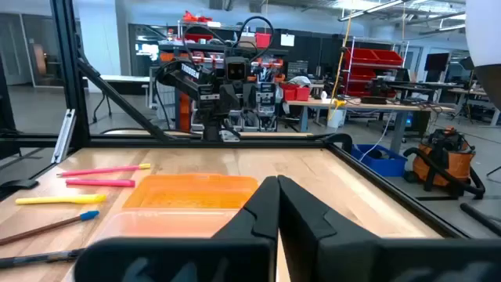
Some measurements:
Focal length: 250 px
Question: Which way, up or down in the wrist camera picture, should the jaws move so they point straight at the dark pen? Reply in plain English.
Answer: Should be down.

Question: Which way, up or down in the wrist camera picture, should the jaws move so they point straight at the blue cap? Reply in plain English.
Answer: Should be down.

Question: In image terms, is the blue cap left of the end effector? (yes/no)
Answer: yes

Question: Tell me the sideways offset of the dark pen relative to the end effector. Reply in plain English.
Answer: Looks like 246 millimeters to the left.

